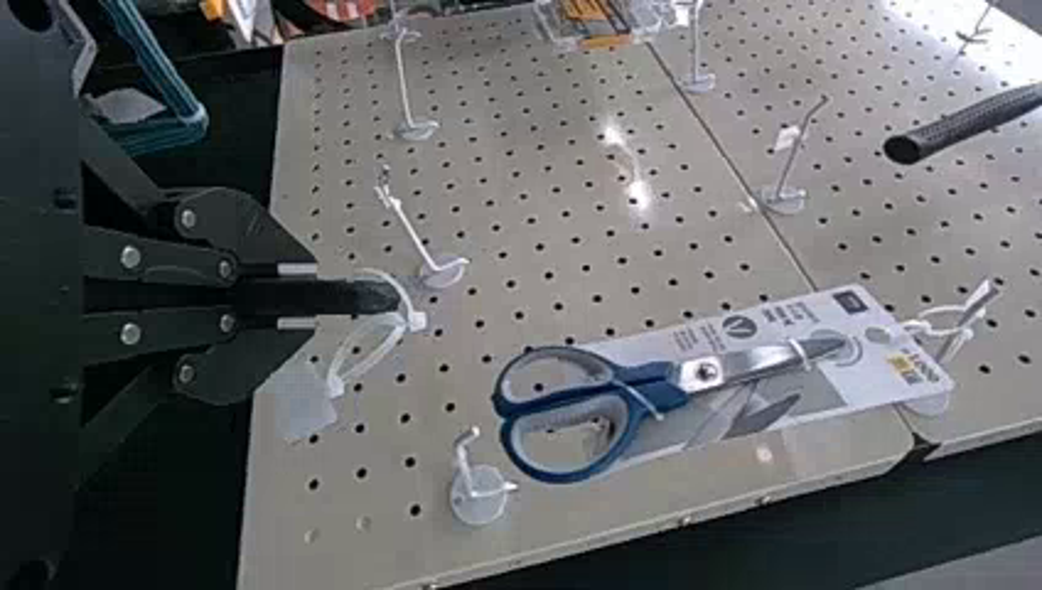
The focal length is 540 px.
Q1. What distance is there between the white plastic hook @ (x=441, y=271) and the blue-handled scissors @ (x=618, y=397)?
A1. 7.9 inches

